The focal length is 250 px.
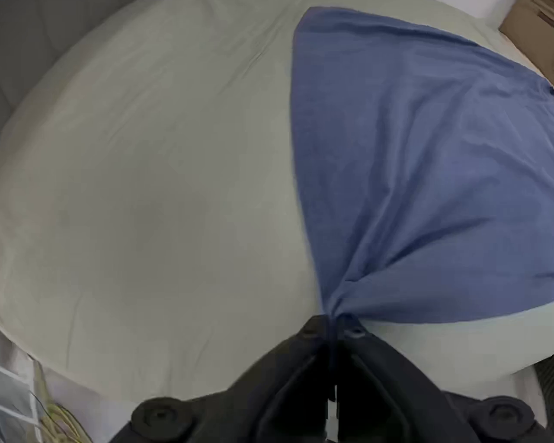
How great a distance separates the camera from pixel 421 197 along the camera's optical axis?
0.166m

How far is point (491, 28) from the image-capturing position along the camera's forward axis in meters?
0.527

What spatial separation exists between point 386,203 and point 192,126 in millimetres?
172

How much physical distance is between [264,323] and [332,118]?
17.1cm

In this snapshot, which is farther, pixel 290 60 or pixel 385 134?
pixel 290 60

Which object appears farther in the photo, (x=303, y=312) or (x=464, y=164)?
(x=464, y=164)

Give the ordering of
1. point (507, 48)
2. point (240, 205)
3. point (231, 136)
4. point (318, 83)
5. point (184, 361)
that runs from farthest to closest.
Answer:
point (507, 48) > point (318, 83) > point (231, 136) > point (240, 205) > point (184, 361)

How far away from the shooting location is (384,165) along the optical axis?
0.179 m

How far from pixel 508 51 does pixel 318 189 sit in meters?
0.868

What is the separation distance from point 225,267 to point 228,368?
0.062m

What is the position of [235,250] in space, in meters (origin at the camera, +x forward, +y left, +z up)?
(0.155, 0.026, -0.018)

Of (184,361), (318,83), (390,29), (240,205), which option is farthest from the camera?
(390,29)

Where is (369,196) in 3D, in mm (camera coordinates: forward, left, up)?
(171, -68, 19)

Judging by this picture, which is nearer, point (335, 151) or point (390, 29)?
point (335, 151)

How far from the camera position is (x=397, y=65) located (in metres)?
0.233

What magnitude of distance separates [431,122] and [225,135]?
0.629 ft

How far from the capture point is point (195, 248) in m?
0.156

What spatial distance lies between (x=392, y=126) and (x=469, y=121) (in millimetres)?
111

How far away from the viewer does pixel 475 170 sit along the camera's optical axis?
0.170 m

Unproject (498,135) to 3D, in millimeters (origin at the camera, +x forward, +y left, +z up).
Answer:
(193, -253, 104)

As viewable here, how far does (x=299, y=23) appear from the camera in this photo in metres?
0.292

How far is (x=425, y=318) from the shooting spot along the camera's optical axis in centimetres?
14.0

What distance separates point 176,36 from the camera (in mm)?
286
